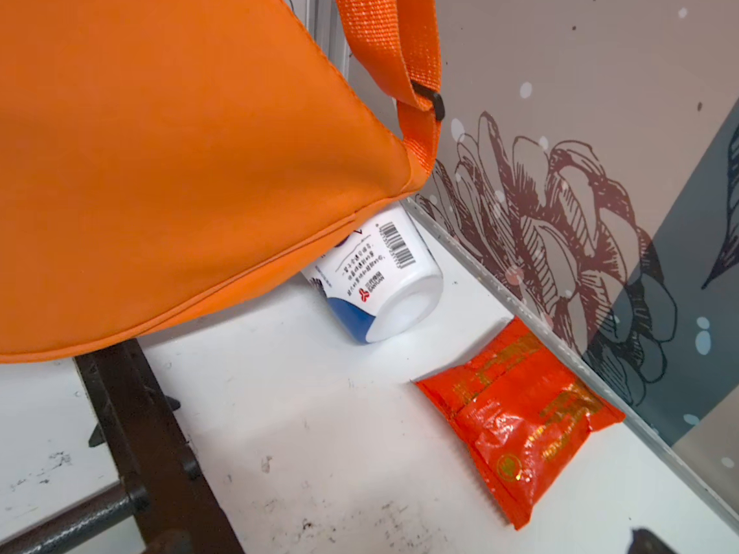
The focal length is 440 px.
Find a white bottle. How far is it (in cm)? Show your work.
Pixel: (377, 277)
Opposite edges: (336, 315), (426, 245)
Size in the image = √((426 - 336)² + (315 - 245)²) = 114 px
True size ≈ 6.5 cm
Distance from the camera = focal length · true size / size in the image = 440 · 6.5 / 114 = 25.1 cm
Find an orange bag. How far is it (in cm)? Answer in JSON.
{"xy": [83, 142], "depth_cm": 12.8}
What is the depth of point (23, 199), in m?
0.129
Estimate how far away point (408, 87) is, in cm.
18.9
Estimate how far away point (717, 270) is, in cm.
25.4
